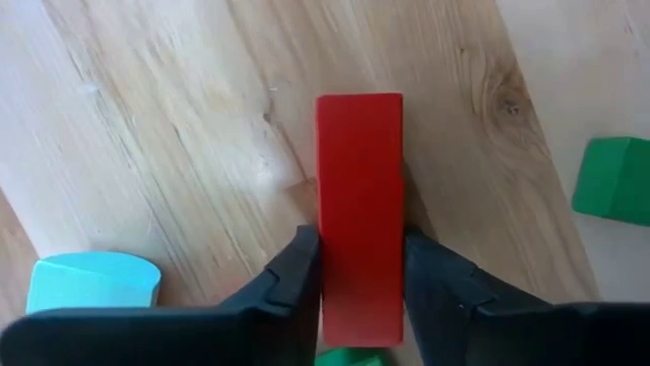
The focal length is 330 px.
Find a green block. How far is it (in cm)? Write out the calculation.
Position in the image: (611, 181)
Edges: (610, 218), (622, 136)
Apparent size = sqrt((622 - 610)**2 + (218 - 136)**2) = 83 px
Actual size ~ 2.4 cm
Depth = focal length * actual size / apparent size = 330 * 2.4 / 83 = 9.5 cm
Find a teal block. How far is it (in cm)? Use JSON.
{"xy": [95, 283], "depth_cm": 9.6}
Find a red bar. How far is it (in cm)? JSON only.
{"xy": [357, 183], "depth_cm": 9.5}
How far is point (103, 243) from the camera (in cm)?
11.3
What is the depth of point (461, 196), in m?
0.10
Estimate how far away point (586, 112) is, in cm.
9.9
